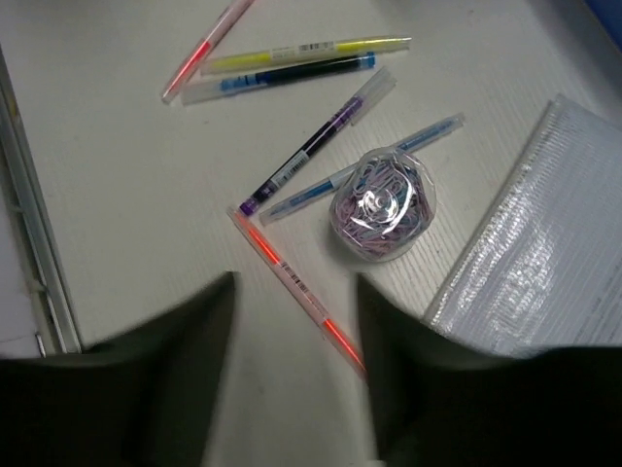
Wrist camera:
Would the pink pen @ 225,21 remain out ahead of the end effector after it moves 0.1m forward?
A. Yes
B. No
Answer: A
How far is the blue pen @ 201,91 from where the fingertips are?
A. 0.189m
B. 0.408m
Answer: A
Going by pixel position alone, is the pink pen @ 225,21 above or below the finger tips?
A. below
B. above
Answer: B
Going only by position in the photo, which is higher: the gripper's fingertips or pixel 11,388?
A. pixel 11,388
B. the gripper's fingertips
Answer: B
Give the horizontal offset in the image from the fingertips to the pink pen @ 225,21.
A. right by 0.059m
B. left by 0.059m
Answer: B
